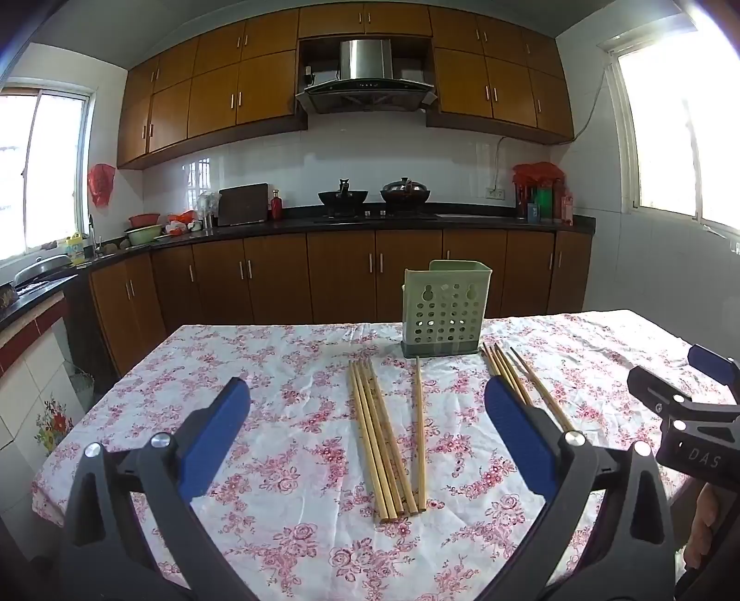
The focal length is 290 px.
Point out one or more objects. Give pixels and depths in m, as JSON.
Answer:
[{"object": "green perforated utensil holder", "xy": [444, 311], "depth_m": 0.416}, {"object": "floral cloth", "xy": [278, 416], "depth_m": 0.309}]

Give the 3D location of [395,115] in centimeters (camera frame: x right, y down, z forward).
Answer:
(19.7, -136.8, 176.6)

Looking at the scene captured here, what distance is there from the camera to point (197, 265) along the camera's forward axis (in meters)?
1.524

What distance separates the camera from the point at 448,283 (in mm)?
397

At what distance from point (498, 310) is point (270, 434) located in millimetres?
1671

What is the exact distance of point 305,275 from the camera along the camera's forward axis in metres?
1.563

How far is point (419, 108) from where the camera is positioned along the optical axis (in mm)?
1696

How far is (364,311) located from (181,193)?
1844 mm

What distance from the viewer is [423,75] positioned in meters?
1.583

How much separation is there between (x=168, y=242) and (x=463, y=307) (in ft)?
6.061

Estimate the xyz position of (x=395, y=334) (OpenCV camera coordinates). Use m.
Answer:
(0.049, 0.060, 0.519)

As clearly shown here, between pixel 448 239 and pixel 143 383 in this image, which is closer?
pixel 143 383

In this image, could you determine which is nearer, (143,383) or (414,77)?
(143,383)

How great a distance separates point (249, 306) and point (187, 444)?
5.541 ft

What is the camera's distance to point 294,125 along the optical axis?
1.650 meters

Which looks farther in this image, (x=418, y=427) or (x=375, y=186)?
(x=375, y=186)

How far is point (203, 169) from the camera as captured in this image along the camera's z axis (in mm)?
1847

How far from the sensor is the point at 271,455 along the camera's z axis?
25.2 centimetres
